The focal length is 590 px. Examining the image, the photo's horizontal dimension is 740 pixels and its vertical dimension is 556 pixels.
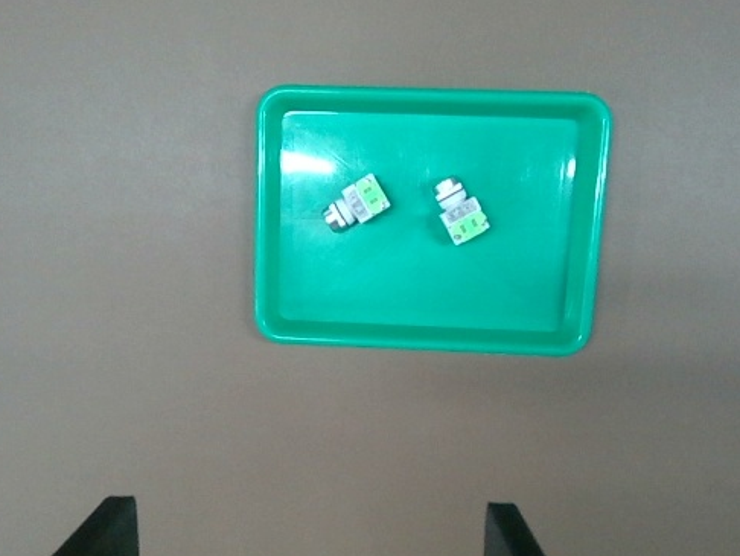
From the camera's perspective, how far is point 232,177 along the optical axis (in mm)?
603

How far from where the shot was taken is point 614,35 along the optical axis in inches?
22.91

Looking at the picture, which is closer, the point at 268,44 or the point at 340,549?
the point at 268,44

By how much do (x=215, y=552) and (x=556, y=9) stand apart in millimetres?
673

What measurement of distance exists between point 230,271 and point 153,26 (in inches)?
9.95

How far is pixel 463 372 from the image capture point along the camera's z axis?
24.45 inches

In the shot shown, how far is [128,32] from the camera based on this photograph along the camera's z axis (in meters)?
0.589

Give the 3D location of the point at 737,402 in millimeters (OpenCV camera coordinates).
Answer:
(384, 131, 619)

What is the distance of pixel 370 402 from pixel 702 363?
1.138 feet

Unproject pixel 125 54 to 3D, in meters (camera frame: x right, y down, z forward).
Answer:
(-0.244, -0.223, 0.592)

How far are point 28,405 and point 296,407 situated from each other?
30.2cm

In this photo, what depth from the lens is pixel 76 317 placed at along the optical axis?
62.2cm

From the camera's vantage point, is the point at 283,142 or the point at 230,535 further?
the point at 230,535

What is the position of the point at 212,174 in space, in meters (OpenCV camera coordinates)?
(-0.161, -0.105, 0.603)

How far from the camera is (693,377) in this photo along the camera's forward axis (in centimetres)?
61.7

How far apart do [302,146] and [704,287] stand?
430 millimetres

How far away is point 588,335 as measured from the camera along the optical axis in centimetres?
58.9

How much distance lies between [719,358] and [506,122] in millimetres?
328

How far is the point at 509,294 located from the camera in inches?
24.03

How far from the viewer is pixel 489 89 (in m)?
0.589
